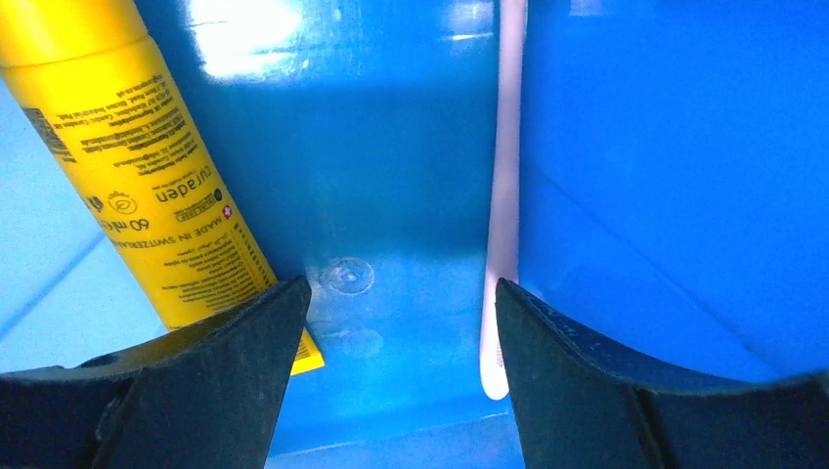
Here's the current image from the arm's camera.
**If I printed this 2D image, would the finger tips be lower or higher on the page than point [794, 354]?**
higher

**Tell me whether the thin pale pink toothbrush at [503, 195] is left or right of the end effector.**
right

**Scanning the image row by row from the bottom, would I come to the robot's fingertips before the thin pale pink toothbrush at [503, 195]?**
yes

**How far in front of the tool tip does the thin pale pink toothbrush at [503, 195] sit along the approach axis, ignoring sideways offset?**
2.0 cm

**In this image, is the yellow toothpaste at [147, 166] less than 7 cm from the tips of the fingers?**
no

